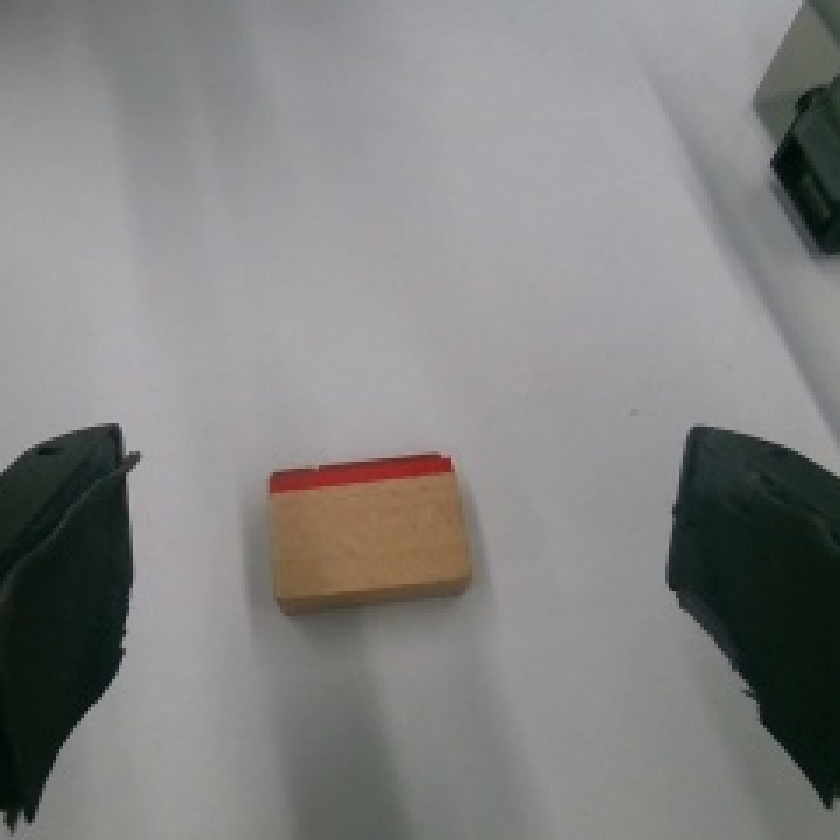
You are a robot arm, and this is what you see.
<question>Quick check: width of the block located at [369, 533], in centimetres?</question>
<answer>The block located at [369, 533] measures 2.5 centimetres across.</answer>
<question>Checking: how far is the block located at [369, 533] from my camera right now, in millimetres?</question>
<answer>Along the camera's viewing axis, the block located at [369, 533] is 137 millimetres out.</answer>
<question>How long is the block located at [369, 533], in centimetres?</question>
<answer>The length of the block located at [369, 533] is about 3.5 centimetres.</answer>
